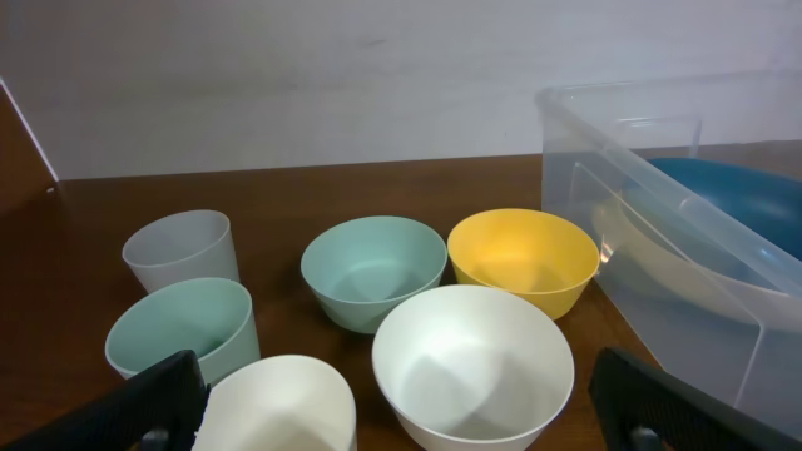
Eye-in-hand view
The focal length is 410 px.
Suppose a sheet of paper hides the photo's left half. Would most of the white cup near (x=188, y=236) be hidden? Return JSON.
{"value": "yes"}
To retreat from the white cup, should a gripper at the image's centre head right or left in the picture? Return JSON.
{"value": "right"}
